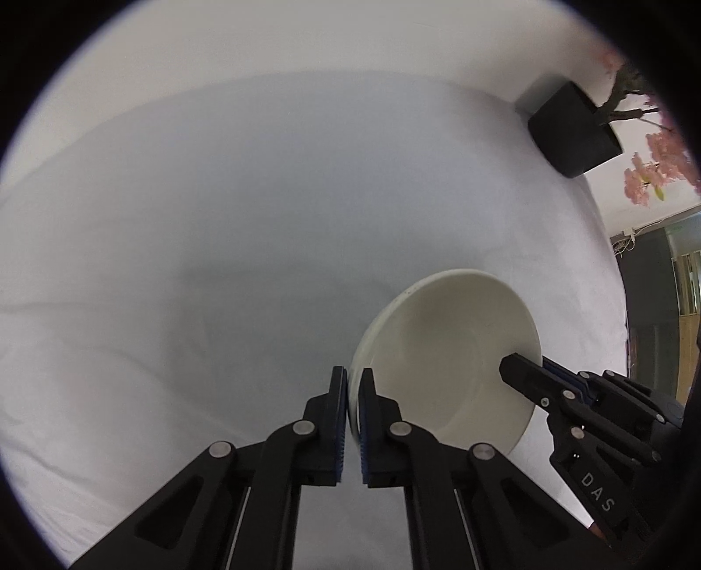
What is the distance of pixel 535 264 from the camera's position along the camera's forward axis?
23.8 cm

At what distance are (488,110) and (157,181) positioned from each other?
41.4cm

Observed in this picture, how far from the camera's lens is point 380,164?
22.3 cm

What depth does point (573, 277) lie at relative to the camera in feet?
0.816

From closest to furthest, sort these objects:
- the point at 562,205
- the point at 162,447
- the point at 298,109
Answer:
the point at 162,447 → the point at 298,109 → the point at 562,205

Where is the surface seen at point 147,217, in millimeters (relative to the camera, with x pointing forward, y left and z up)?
(180, 184, 70)

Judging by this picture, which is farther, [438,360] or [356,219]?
[356,219]

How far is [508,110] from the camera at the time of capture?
0.282 meters

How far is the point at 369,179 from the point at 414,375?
16.5 centimetres

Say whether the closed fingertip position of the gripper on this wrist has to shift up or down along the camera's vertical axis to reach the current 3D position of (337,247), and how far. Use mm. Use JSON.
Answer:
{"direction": "up", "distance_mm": 72}

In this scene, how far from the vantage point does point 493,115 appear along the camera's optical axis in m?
0.271

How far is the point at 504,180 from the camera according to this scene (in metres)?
0.249

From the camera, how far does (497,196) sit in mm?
242

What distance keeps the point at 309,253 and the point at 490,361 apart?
0.154 m

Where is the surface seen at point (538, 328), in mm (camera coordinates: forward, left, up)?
(226, -191, -33)

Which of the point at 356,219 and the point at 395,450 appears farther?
the point at 356,219

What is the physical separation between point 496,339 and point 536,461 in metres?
0.203

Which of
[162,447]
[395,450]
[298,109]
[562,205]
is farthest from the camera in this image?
[562,205]

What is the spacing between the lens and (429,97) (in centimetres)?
25.3

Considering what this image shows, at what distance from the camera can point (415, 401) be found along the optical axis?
6.41 inches

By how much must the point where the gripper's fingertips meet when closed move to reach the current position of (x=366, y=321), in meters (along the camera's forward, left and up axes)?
(0.070, -0.011, 0.016)

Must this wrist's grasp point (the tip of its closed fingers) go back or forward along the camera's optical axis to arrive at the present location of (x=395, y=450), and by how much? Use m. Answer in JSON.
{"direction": "back", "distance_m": 0.059}

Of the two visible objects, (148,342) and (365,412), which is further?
(148,342)

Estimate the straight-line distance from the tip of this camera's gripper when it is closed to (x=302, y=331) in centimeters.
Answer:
7.1

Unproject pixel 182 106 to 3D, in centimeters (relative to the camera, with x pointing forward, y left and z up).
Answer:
(20.0, 19.3, 21.5)

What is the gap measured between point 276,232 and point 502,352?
0.188m

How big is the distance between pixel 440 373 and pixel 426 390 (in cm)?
1.5
